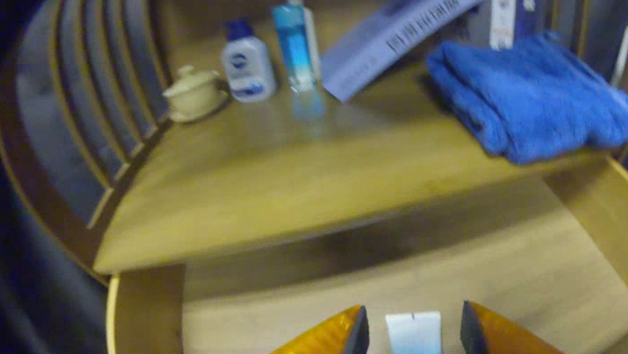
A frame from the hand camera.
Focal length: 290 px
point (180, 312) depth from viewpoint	27.1 cm.
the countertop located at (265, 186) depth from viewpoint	23.6 cm.
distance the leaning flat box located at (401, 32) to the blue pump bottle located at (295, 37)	14.9 cm.
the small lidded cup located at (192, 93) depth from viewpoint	37.0 cm.
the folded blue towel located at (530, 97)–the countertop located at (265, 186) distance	22.0 cm.
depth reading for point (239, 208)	22.2 cm.
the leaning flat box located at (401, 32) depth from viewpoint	28.1 cm.
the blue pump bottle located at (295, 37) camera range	36.1 cm.
